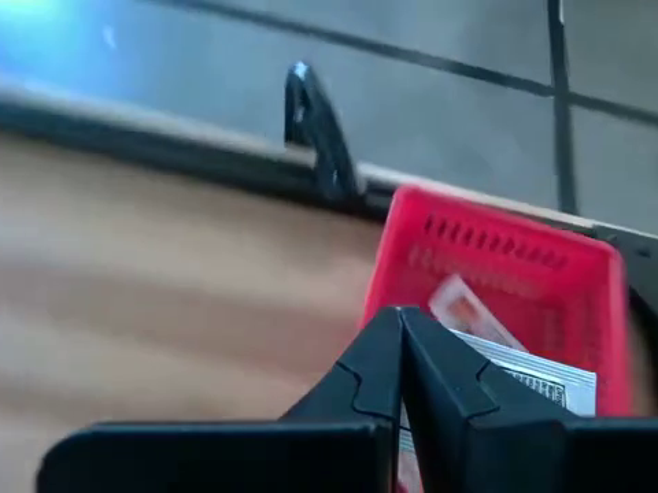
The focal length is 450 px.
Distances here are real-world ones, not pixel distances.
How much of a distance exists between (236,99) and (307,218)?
1.231 m

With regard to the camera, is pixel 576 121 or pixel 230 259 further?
pixel 576 121

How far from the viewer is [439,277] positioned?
24.9 cm

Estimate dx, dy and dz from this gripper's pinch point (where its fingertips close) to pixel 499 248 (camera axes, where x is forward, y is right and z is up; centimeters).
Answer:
(11.6, 7.1, 1.8)

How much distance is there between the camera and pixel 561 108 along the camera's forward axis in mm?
1614

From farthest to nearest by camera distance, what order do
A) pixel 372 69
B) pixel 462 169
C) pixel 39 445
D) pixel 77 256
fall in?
pixel 372 69
pixel 462 169
pixel 77 256
pixel 39 445

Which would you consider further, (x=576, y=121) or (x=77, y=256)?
(x=576, y=121)

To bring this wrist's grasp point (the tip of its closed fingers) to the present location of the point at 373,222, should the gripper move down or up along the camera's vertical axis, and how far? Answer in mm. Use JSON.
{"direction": "up", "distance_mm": 33}

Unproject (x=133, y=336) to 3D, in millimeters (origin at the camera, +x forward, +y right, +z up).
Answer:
(222, -95, -44)

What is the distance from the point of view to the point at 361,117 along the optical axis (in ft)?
4.804

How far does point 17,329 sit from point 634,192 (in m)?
1.735

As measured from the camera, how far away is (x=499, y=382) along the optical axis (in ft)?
0.213

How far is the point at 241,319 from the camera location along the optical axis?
231mm

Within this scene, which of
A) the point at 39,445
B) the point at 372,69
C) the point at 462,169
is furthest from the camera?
the point at 372,69

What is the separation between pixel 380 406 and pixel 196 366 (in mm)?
178

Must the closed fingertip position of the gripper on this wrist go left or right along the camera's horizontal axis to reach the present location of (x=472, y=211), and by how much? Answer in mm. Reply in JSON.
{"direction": "right", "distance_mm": 52}

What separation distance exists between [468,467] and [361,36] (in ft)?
5.959

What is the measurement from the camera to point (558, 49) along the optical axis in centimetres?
182.6

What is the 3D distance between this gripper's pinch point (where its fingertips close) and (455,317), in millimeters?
132

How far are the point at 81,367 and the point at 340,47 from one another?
1.617 metres

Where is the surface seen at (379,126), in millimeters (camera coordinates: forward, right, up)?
(1453, 167, 395)

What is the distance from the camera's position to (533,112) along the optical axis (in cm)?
158.1

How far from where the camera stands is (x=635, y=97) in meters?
1.731

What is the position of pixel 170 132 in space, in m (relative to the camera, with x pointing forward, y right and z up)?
(0.266, -0.092, 0.067)

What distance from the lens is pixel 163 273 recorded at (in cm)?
23.9

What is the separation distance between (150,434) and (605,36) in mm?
2479
